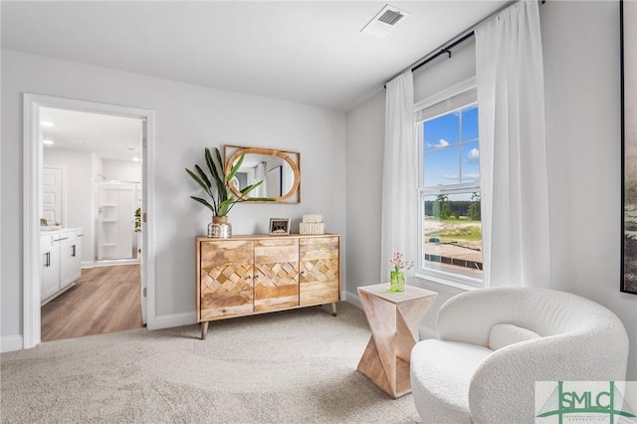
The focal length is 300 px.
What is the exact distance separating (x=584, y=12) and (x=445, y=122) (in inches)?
44.1

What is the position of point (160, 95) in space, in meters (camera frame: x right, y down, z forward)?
(-1.59, -1.18, 3.03)

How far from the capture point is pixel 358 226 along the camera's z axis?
3750mm

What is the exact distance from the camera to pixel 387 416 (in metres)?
1.68

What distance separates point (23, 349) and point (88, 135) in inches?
147

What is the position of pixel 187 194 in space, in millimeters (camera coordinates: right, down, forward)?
(-1360, -181, 3125)

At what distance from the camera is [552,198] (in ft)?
5.89

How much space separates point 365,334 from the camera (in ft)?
9.24

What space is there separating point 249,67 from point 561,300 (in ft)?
9.40

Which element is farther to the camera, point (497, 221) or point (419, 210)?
point (419, 210)

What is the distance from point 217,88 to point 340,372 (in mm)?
2991

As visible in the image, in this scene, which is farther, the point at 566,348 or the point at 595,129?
the point at 595,129

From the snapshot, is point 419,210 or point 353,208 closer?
point 419,210

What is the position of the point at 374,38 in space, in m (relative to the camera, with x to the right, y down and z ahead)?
(0.43, -1.33, 2.31)

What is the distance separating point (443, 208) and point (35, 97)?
3.69 m

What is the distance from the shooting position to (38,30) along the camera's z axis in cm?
224

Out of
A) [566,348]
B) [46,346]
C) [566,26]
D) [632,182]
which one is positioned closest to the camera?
[566,348]

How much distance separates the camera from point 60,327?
2.96m

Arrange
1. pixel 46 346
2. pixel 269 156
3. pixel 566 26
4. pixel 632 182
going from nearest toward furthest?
pixel 632 182, pixel 566 26, pixel 46 346, pixel 269 156

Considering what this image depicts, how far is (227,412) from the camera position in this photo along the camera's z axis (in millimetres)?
1707

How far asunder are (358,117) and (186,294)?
2823 millimetres

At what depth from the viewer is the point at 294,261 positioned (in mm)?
3117

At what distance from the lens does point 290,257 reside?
122 inches
